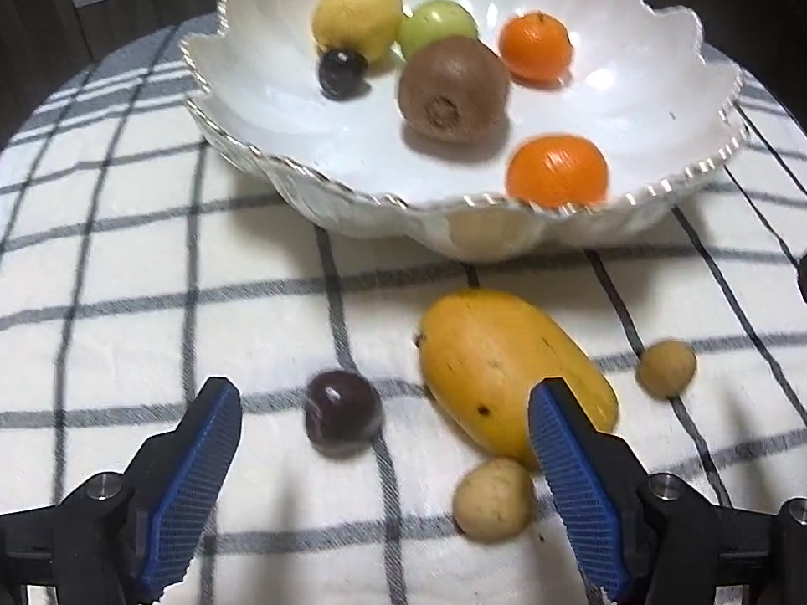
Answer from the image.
Would a depth camera at this viewpoint give the mango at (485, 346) a lesser depth reading than the green fruit at (439, 17)? Answer: yes
If this photo were printed on thin paper and viewed from the back against a light, which side would the white scalloped bowl at (643, 93) be on, left or right? Answer: left
